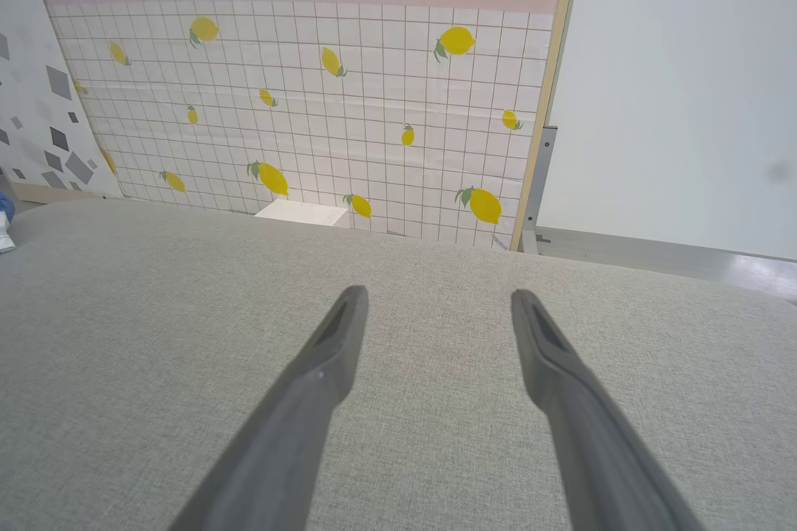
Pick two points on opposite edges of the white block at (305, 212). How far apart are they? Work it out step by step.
Physical size: about 23.3 cm
Endpoints: (266, 207), (349, 219)
Size in pixels = sqrt((349 - 266)^2 + (219 - 207)^2) = 84 px
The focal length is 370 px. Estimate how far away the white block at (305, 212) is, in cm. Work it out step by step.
Depth = focal length * physical size / size in pixels = 370 * 23.3 / 84 = 102.6 cm
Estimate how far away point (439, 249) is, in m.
0.440
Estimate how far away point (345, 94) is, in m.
0.843
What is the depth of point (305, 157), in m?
0.954
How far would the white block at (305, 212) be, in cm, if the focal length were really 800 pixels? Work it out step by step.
Depth = focal length * physical size / size in pixels = 800 * 23.3 / 84 = 221.9 cm
